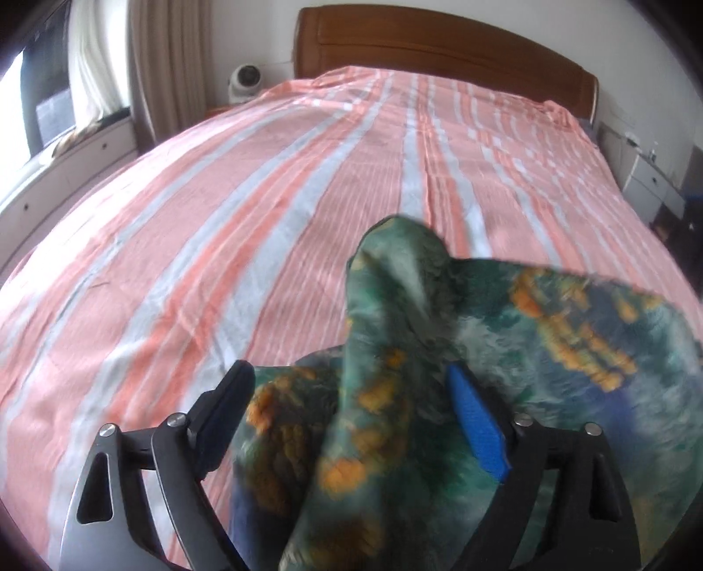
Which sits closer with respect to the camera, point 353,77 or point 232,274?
point 232,274

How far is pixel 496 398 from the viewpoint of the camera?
81 mm

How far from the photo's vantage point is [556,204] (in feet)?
1.20

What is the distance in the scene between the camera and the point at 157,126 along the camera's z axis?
1.08 m

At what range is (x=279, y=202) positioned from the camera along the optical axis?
262 millimetres

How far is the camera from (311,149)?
1.232 ft

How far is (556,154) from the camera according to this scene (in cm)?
71.1

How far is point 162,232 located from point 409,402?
0.26m

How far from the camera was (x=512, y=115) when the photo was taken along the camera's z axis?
87.6cm

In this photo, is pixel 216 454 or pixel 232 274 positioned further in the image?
pixel 232 274

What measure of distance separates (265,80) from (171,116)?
642mm

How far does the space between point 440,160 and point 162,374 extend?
475 millimetres

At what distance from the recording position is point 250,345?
15.4 cm

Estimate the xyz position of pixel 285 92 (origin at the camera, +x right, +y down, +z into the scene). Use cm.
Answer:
(-31.8, -96.2, 103.0)

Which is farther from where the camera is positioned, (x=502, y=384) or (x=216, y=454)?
(x=502, y=384)

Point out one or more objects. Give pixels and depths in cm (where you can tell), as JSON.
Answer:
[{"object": "wooden headboard", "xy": [439, 48]}, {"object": "small fan", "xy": [246, 79], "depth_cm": 119.3}]

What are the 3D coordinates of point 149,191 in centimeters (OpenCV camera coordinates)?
(-27.1, -13.3, 27.1)

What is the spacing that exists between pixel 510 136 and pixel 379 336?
0.99 meters
